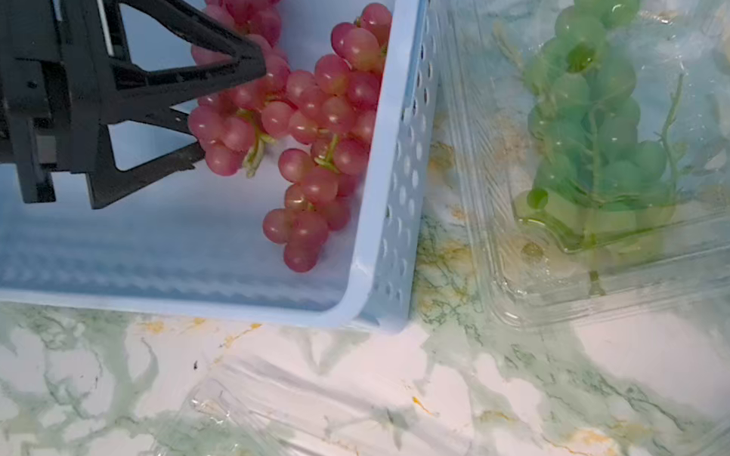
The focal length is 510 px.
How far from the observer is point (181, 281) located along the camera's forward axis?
0.328 meters

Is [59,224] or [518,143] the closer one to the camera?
[518,143]

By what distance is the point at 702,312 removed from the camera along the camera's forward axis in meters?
0.211

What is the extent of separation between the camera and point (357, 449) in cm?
25.3

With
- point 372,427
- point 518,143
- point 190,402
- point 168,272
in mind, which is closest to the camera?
point 372,427

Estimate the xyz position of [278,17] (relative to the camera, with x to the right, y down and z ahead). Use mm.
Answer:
(-52, -125, 357)

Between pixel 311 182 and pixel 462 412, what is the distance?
13.5cm

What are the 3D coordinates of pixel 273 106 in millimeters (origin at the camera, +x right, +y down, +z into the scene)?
(-49, -65, 316)

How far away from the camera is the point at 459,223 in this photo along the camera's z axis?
271 mm

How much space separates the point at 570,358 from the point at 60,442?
11.84 inches

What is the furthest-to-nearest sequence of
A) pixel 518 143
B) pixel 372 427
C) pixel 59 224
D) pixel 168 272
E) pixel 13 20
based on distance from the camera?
pixel 59 224
pixel 168 272
pixel 518 143
pixel 372 427
pixel 13 20

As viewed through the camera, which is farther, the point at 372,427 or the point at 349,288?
the point at 372,427

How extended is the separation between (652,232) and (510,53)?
0.419ft

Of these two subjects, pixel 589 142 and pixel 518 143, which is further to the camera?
pixel 518 143

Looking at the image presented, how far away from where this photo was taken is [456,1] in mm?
320

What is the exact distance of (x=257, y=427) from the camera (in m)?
0.278

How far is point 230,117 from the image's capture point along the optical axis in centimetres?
31.5

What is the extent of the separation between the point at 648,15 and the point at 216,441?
1.062 feet

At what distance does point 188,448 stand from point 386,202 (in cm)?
18.5

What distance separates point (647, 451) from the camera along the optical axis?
0.659 feet

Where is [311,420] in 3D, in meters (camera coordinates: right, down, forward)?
(-0.026, 0.096, 0.267)

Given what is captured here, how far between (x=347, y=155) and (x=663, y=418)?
0.197 meters

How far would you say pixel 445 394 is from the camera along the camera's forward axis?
244 mm
